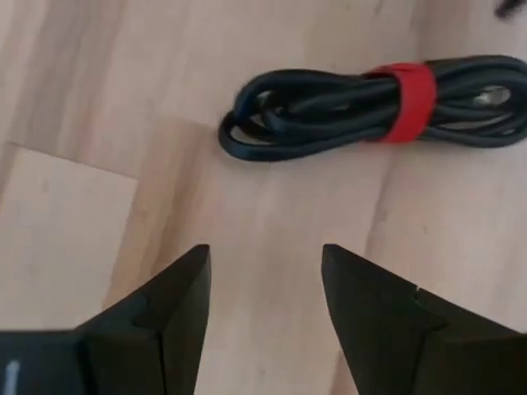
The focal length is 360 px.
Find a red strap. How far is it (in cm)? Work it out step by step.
Pixel: (413, 75)
Edge pixels: (400, 63), (411, 141)
Apparent span = sqrt((411 - 400)**2 + (141 - 63)**2) = 79 px
True span ~ 2.7 cm
Depth = focal length * true span / apparent span = 360 * 2.7 / 79 = 12.3 cm
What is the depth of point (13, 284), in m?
0.116
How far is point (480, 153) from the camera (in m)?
0.152
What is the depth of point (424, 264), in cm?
14.5
